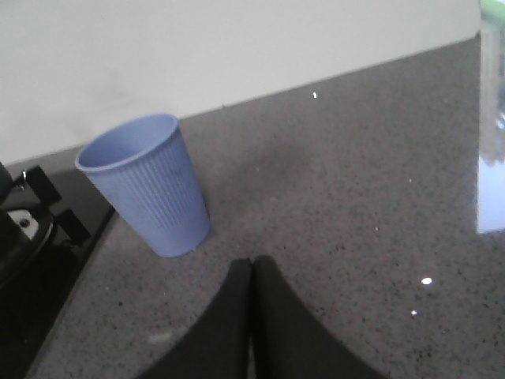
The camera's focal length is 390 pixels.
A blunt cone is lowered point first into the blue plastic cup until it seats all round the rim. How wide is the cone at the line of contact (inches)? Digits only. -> 3.0
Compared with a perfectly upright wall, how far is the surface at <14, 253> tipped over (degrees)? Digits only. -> 83
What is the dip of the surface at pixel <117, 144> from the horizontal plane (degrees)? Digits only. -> 64
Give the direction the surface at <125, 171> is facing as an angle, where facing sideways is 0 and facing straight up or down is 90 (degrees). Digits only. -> 10
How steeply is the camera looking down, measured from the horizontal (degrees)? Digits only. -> 34
